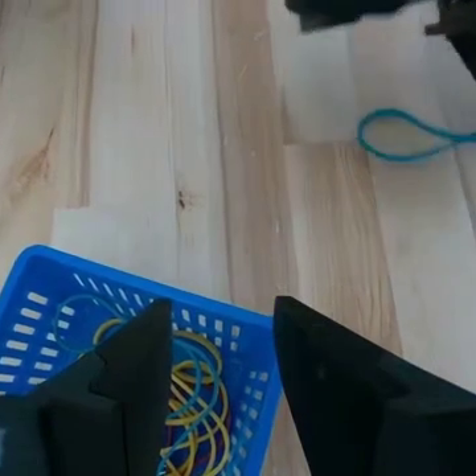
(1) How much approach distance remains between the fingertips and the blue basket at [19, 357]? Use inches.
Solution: Approx. 2.3 in
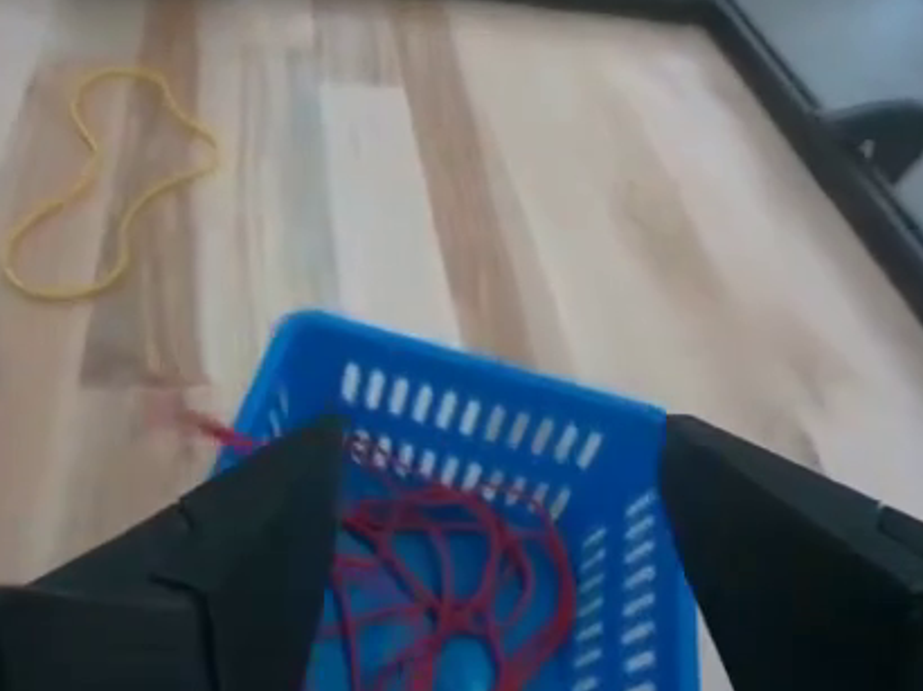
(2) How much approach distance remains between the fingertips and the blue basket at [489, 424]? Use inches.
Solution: Approx. 3.5 in
